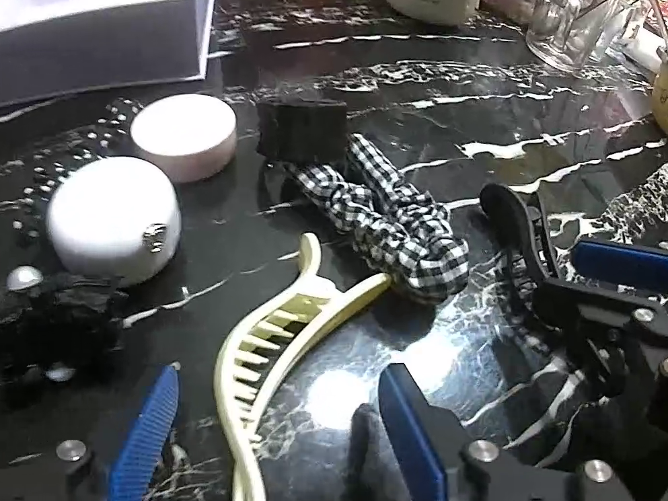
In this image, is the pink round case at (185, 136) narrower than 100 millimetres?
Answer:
Yes.
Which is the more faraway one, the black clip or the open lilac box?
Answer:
The open lilac box.
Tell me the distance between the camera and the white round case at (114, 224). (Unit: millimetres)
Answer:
130 millimetres.
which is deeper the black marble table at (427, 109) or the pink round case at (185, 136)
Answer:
The black marble table.
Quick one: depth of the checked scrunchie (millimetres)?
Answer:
161 millimetres.
